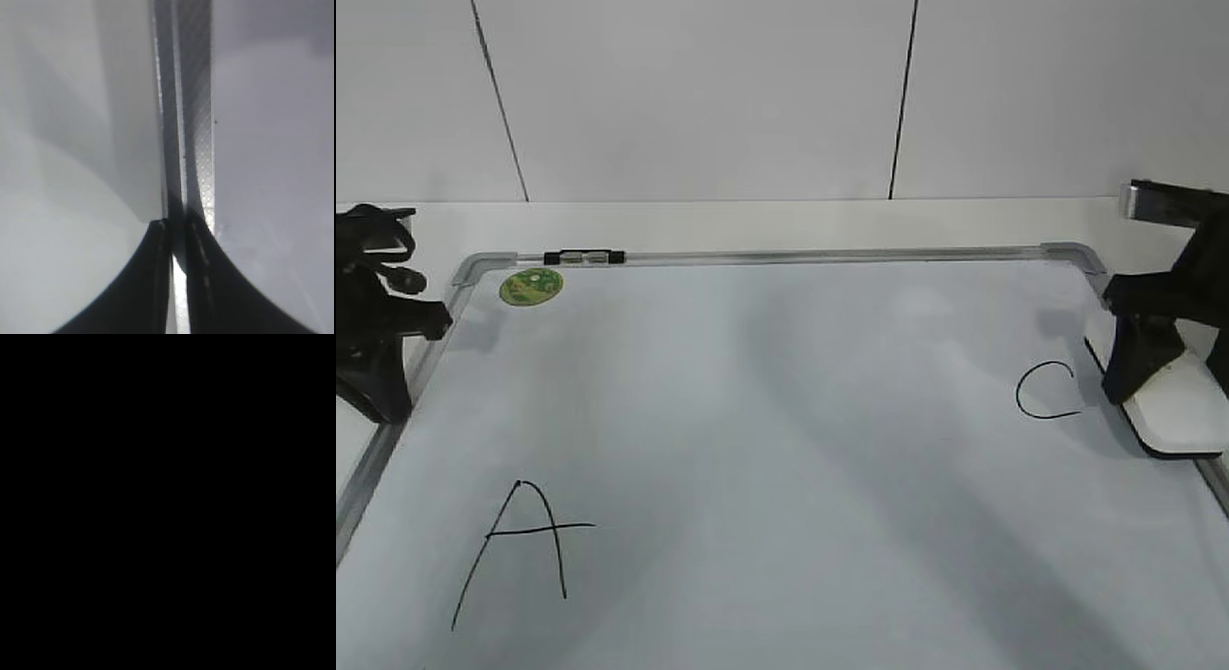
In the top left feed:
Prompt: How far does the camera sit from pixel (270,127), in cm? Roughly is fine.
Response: 13 centimetres

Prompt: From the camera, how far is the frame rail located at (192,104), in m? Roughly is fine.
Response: 0.12 metres

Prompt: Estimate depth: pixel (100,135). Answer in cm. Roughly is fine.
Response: 13 centimetres

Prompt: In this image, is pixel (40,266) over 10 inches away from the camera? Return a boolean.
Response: False

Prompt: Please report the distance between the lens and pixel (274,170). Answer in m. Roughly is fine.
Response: 0.14 metres

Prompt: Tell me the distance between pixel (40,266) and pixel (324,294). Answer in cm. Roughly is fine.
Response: 14 centimetres

